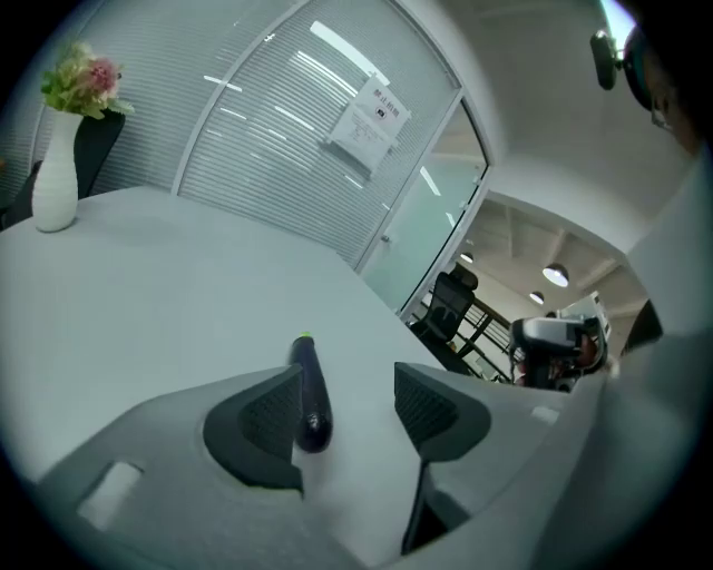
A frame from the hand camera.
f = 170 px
estimated depth of the spot at pixel (401,139) (mm): 845
distance from the spot at pixel (309,164) to the spot at pixel (233,351) (mm): 868
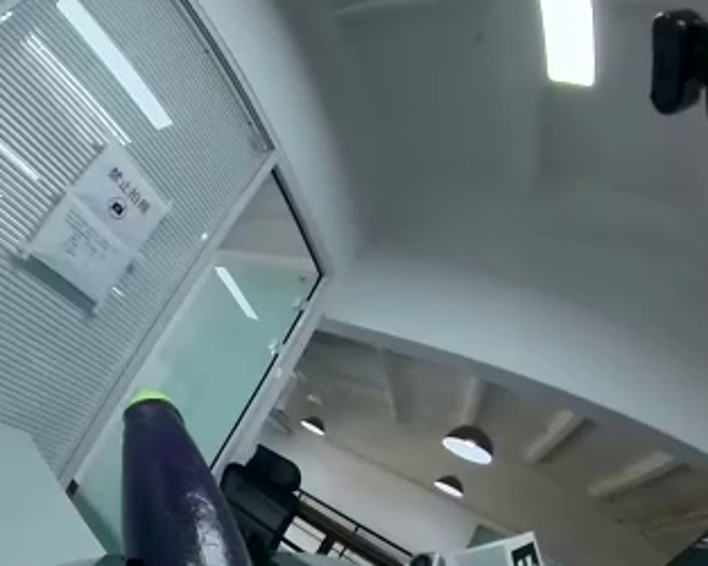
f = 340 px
estimated depth of the spot at pixel (304,388) (mm): 6522
distance from the spot at pixel (322,526) to the spot at pixel (480,460) (mm): 2492
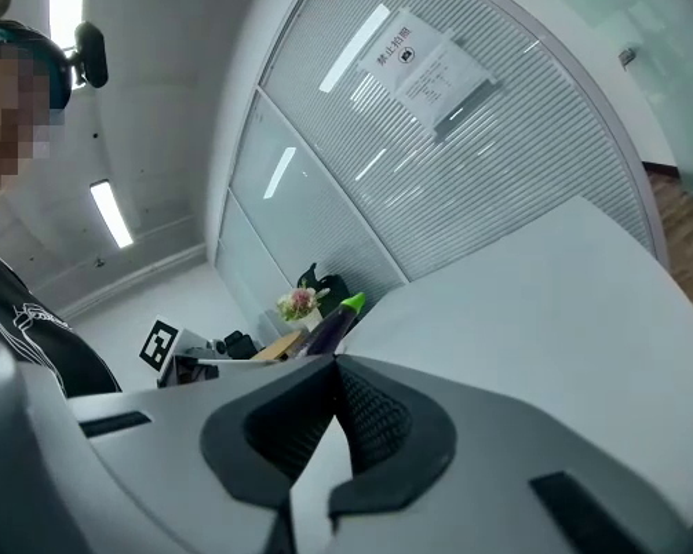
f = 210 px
estimated depth of the spot at pixel (283,186) (mm): 1442
distance from the spot at pixel (175,203) to the spot at pixel (175,124) (mm): 1536
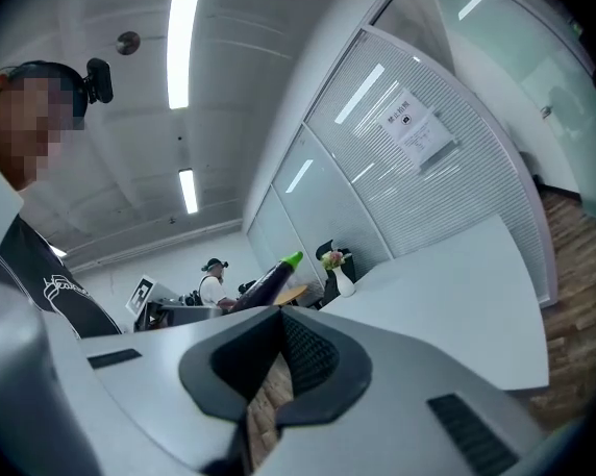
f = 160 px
estimated depth of the spot at pixel (374,171) (mm): 1202
distance from the spot at pixel (291,149) to the spot at pixel (374,171) (mm): 1189
